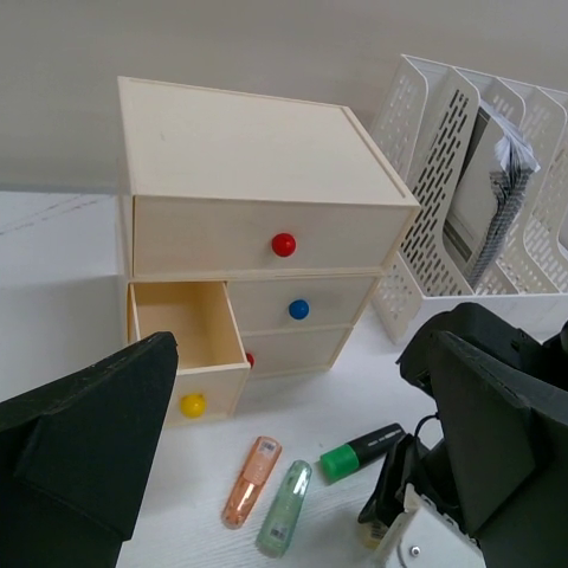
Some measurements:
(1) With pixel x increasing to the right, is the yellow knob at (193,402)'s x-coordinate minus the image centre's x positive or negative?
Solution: negative
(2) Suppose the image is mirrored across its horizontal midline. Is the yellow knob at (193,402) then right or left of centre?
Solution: left
